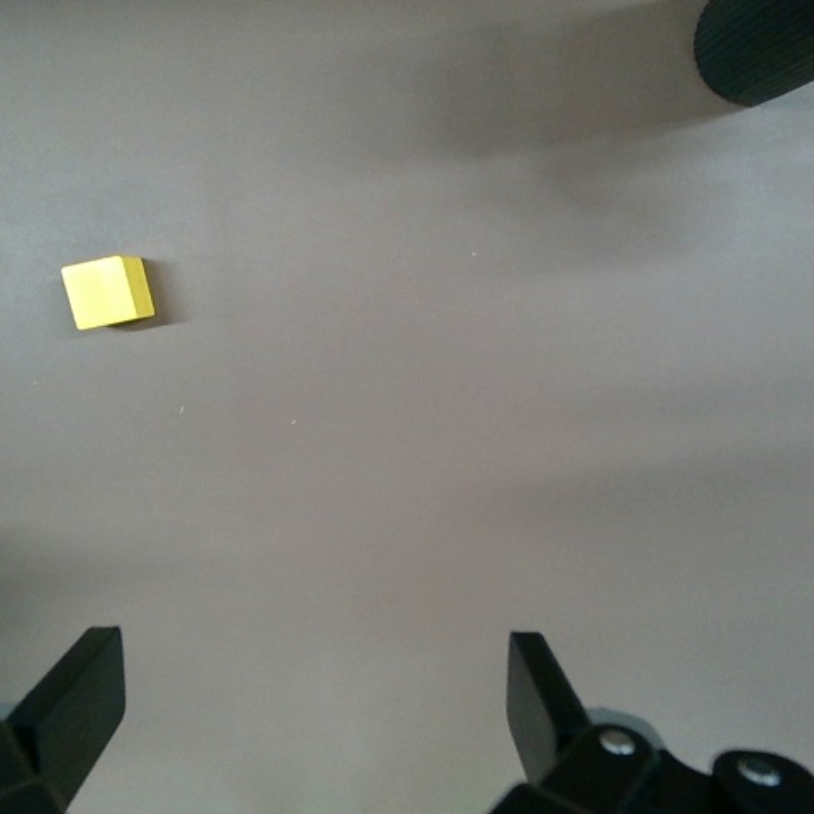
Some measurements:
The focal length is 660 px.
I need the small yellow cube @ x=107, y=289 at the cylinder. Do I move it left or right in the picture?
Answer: Right.
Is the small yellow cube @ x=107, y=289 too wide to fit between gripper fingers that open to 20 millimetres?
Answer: Yep.
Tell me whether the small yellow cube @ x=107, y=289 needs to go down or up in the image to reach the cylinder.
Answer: Up.
